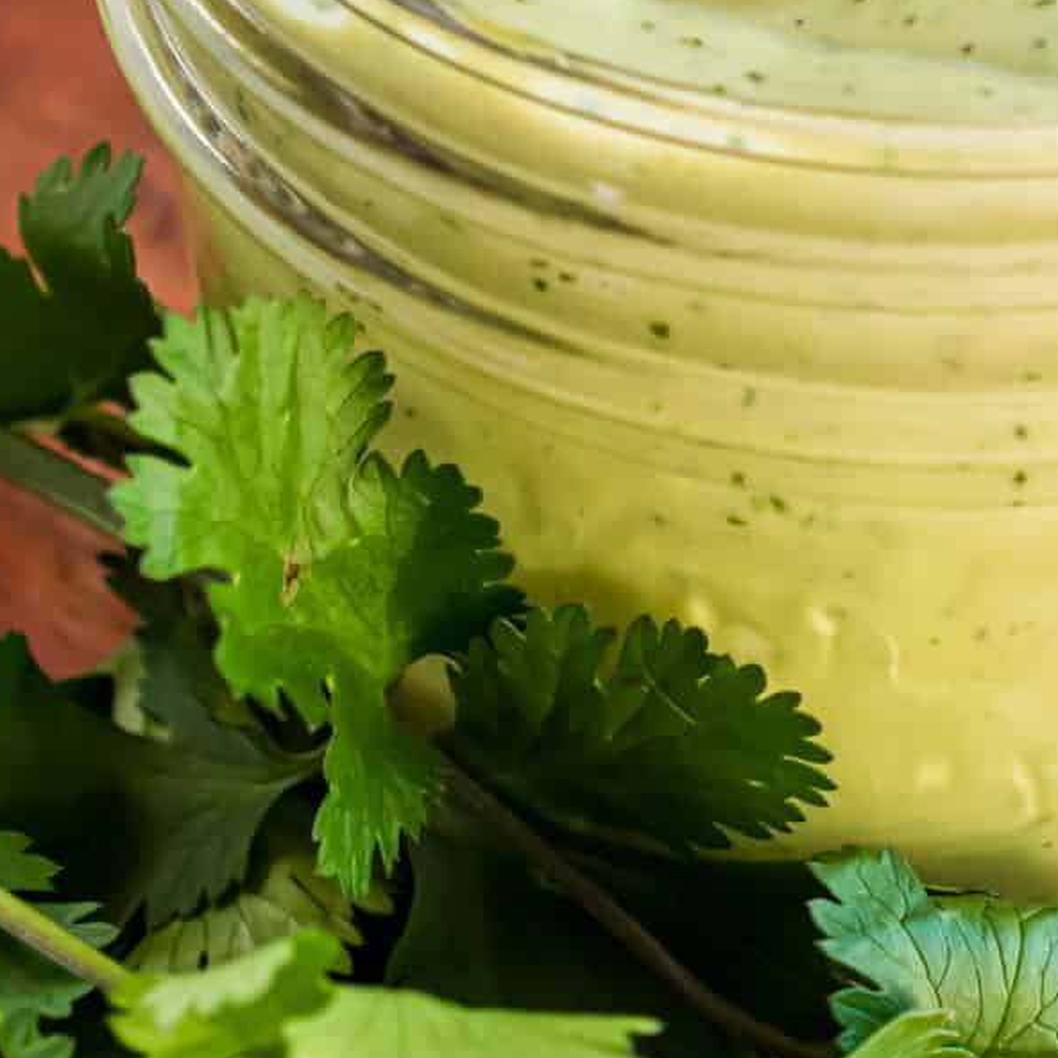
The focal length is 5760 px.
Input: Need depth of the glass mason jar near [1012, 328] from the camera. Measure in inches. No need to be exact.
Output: about 11 in
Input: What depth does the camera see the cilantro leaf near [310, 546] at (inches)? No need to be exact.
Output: about 11 in
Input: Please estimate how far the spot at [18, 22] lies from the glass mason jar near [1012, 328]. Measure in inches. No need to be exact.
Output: about 5 in
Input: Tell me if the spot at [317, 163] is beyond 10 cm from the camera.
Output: yes
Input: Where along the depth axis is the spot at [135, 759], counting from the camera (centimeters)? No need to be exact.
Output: about 30 cm
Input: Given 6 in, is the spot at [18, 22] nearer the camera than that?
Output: no
